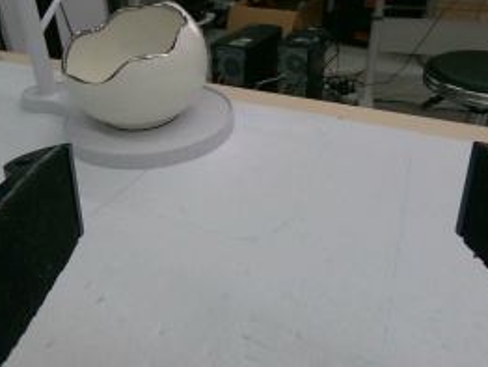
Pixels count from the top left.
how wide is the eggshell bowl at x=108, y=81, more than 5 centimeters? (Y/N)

Y.

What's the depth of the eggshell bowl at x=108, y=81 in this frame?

31.9 centimeters.

